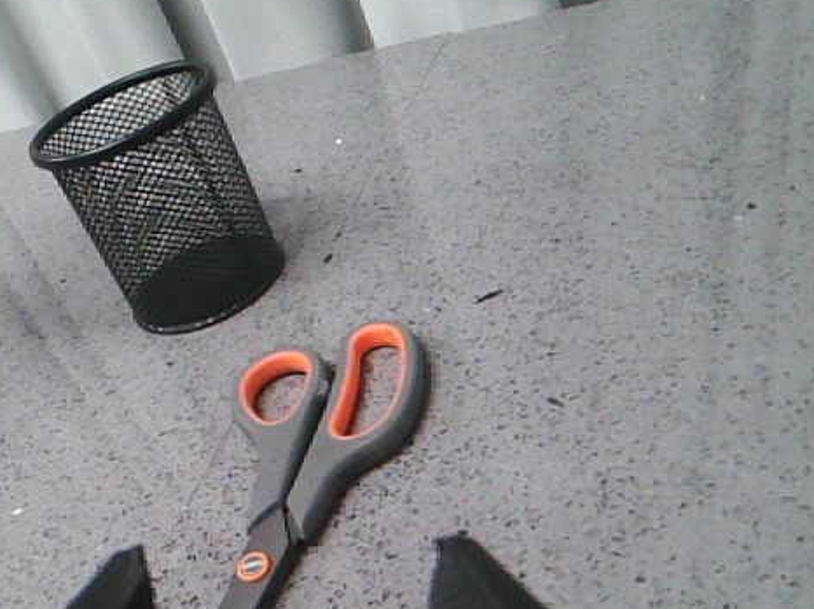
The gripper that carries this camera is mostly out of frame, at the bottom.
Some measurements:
**Report the distance the scissors near (301,480) lies ahead of the fingertips along the gripper's heading.
[A] 90 millimetres
[B] 279 millimetres
[C] 492 millimetres
[D] 158 millimetres**
D

**distance left right from fingers to the scissors near (301,480)? Give it in mm. A rough figure will do.**
Right: 3 millimetres.

